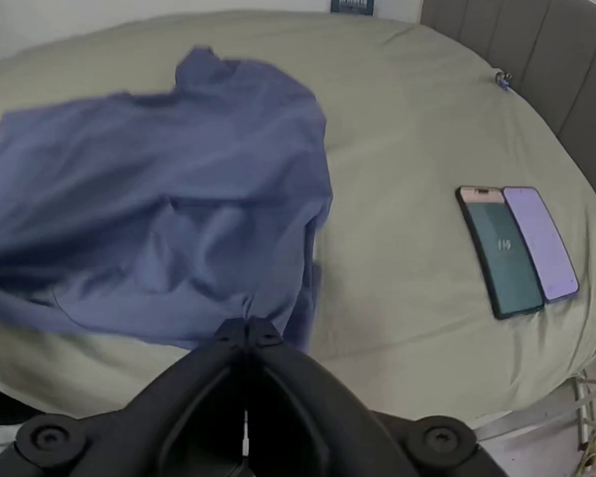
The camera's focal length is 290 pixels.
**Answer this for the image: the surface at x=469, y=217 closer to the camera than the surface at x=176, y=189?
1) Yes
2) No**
2

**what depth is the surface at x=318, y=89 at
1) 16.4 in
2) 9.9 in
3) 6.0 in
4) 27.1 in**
1

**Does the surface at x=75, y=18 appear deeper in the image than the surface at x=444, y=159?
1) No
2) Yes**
2

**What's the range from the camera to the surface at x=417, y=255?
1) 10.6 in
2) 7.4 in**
1

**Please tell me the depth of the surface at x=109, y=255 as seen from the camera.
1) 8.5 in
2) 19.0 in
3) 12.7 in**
1

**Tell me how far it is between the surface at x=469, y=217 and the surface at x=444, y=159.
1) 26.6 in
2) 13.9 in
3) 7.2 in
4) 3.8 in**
4

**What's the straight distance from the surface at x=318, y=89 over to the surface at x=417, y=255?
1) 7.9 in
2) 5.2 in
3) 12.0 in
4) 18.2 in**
3

